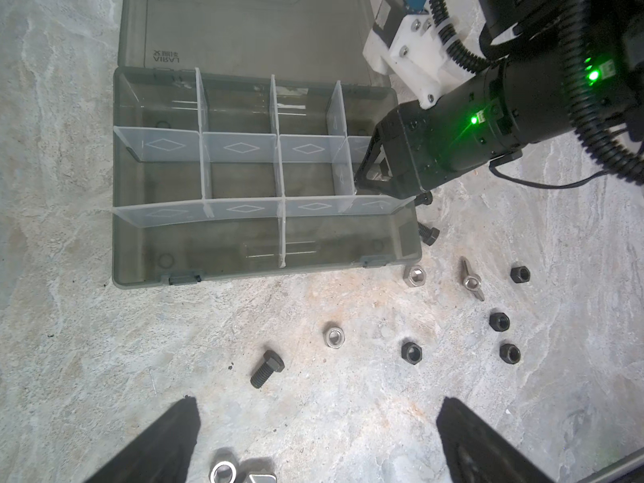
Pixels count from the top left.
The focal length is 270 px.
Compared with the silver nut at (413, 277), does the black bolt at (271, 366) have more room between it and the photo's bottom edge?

No.

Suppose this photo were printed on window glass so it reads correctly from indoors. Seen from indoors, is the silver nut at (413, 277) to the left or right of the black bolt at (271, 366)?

Right.

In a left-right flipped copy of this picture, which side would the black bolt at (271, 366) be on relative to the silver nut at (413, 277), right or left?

Right.

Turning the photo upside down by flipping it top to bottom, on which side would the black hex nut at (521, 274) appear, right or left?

Right.

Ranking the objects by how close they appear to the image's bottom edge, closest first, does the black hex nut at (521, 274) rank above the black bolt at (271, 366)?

No.

